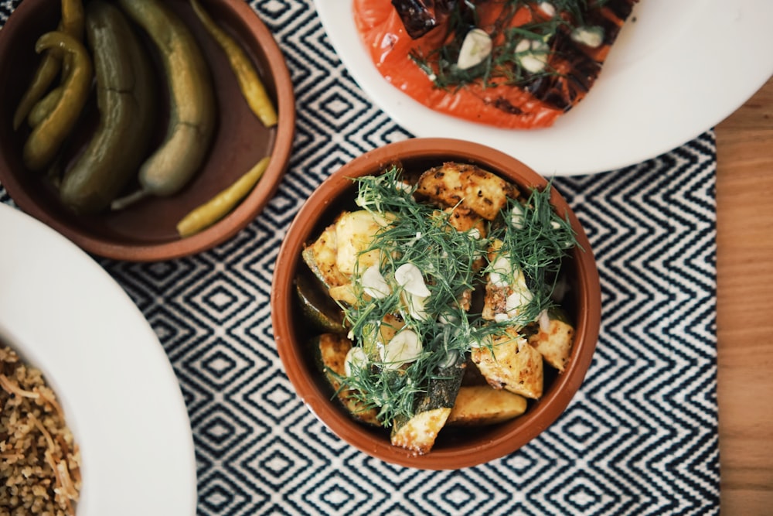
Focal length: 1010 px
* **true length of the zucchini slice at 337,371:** 1.8 inches
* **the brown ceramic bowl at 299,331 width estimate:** 5.8 inches
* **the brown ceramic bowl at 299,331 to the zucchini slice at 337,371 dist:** 1.1 inches
